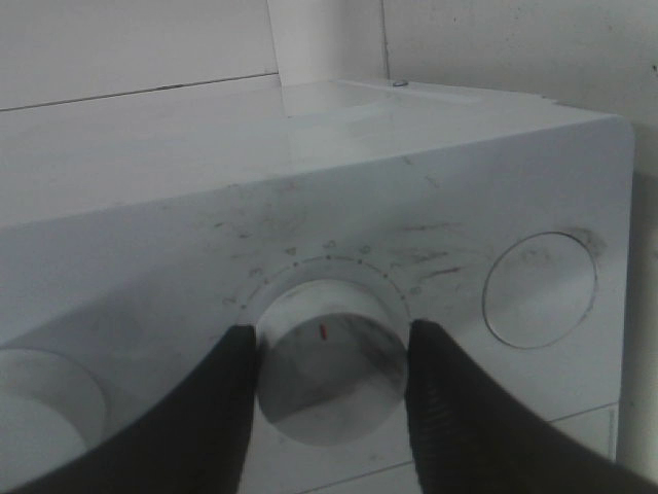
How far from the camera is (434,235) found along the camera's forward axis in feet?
0.451

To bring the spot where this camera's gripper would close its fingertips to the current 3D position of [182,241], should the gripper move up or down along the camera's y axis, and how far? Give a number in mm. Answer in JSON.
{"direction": "up", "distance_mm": 28}

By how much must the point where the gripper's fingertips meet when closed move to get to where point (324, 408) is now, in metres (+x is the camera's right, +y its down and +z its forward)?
(-0.001, 0.011, 0.001)

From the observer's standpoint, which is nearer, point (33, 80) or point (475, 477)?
point (475, 477)

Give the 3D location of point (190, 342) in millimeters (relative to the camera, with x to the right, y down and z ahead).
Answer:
(-35, 29, 130)

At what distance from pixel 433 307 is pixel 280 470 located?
6.4cm

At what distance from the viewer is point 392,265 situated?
0.449 ft

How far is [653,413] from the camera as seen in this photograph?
0.177 metres

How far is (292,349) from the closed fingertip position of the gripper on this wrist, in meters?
0.009

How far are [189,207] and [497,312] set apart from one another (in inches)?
3.56

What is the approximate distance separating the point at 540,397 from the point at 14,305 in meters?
0.148

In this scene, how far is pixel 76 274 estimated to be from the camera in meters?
0.120

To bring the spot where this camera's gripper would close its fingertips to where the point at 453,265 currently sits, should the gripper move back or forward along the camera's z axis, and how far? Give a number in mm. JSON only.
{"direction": "forward", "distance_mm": 20}

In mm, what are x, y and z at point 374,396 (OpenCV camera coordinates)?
(11, 41, 123)

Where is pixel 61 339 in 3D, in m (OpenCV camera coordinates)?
(-0.063, 0.027, 0.123)

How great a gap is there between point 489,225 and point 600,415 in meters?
0.081

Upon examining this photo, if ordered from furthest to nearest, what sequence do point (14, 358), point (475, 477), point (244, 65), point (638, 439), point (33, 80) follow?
point (244, 65), point (33, 80), point (638, 439), point (14, 358), point (475, 477)

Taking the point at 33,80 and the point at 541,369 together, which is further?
the point at 33,80

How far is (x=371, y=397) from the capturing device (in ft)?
0.403

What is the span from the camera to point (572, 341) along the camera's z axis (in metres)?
0.157

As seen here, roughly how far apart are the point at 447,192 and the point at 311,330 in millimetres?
52

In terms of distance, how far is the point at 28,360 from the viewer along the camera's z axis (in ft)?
0.376

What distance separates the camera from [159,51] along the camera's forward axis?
2.598 ft

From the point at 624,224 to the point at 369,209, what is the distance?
78mm

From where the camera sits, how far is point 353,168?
0.128m

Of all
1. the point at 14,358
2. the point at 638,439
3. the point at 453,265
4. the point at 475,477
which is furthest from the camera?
the point at 638,439
